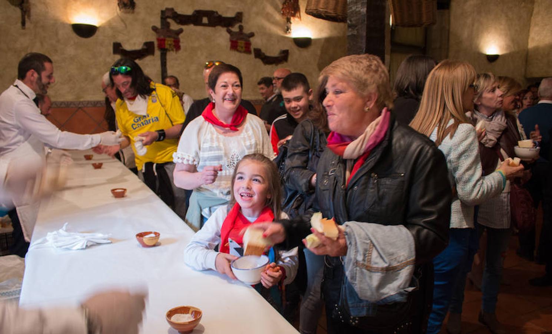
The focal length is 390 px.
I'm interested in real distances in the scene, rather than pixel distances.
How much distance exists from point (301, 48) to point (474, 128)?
6194 mm

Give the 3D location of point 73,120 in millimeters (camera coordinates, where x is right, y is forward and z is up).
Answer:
(-3197, 6234, 736)

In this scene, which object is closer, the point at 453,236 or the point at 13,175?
the point at 13,175

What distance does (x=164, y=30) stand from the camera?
6.60 metres

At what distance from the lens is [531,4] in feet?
30.7

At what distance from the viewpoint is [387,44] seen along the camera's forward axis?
7586 millimetres

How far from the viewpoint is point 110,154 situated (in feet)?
12.2

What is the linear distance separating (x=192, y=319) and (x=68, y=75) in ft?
19.6

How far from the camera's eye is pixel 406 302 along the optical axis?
141 cm

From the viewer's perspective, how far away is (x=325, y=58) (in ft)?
26.3

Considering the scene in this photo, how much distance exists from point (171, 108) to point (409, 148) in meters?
2.75

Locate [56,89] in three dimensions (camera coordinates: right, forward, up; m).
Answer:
(-3.38, 6.07, 1.20)

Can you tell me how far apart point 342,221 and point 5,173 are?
1376mm

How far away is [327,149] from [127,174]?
9.44 feet

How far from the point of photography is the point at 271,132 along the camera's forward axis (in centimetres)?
311

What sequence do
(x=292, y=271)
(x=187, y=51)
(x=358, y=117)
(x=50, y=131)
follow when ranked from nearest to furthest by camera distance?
(x=358, y=117)
(x=292, y=271)
(x=50, y=131)
(x=187, y=51)

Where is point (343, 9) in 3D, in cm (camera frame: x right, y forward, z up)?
(64, 374, 149)

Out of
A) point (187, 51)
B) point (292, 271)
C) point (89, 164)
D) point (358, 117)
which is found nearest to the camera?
point (358, 117)

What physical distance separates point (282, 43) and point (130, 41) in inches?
109

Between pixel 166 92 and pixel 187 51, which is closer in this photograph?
pixel 166 92

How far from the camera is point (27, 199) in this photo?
1.68 meters

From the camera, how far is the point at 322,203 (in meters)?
1.57

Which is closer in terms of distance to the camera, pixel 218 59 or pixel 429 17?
pixel 429 17
